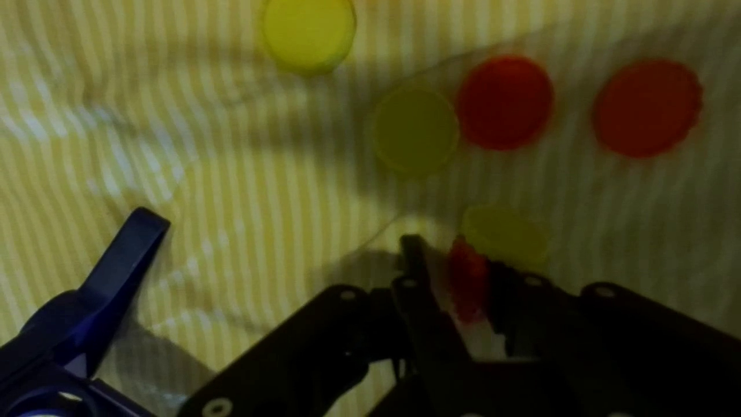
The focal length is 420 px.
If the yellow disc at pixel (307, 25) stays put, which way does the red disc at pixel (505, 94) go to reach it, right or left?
Left.

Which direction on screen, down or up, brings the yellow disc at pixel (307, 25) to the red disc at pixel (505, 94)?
Down.

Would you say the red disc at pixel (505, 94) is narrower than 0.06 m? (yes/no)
Yes.

